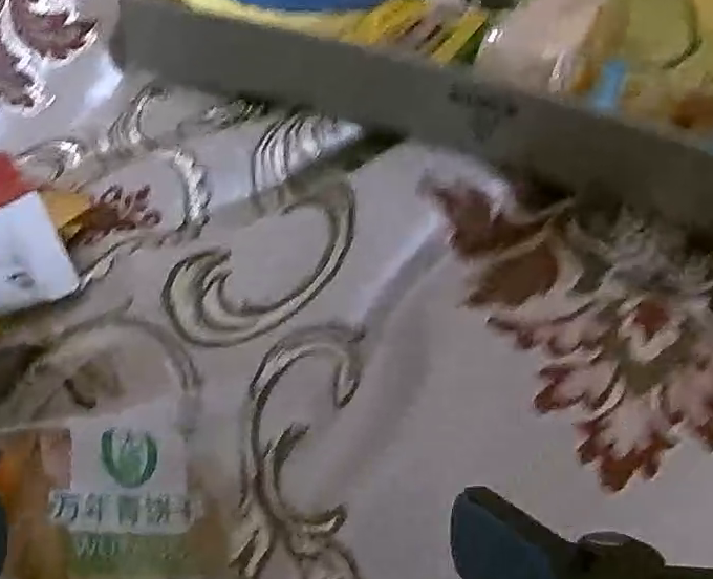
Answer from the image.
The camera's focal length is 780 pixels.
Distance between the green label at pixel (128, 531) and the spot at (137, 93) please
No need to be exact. It comes to 228 millimeters.
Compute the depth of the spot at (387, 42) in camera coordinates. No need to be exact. Approximately 301 millimeters.
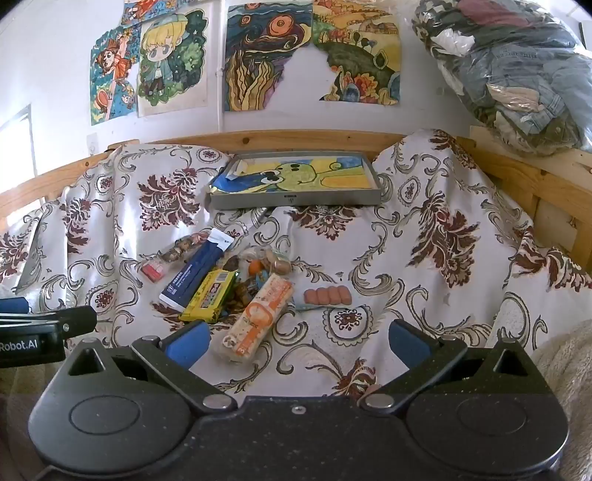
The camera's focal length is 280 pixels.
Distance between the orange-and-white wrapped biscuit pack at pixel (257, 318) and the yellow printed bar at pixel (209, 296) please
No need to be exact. It comes to 97 millimeters.
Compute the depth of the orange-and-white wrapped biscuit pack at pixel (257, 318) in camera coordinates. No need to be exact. Approximately 301 millimeters.
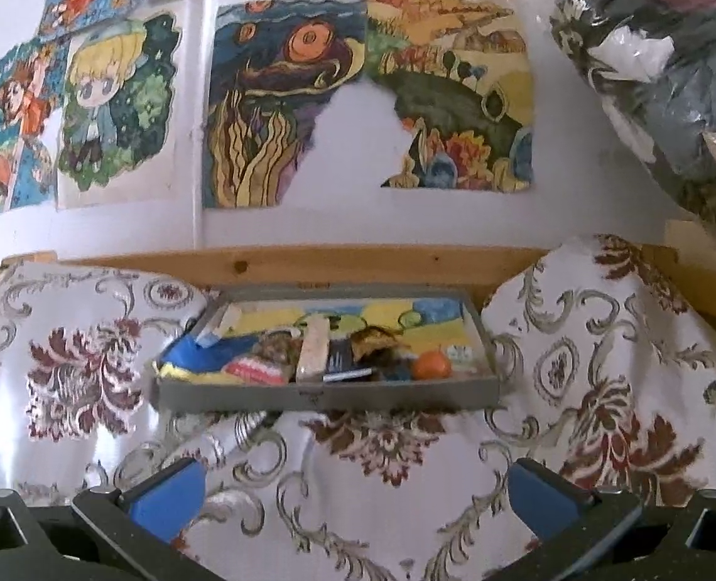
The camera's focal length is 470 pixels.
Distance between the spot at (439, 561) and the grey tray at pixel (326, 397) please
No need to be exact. It comes to 193 millimeters.
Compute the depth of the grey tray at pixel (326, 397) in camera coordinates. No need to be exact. Approximately 436 millimeters.
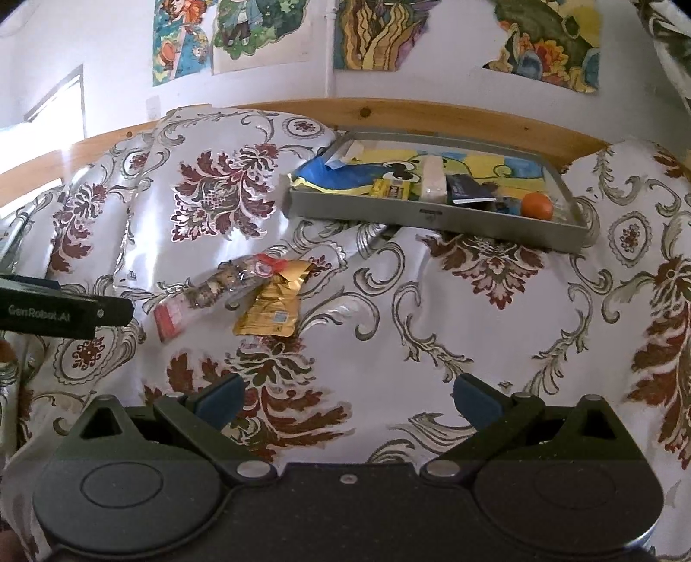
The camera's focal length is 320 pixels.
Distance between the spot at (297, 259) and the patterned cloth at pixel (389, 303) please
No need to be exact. It comes to 116 millimeters.
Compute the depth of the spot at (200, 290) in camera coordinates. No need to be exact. Approximately 280 millimeters.
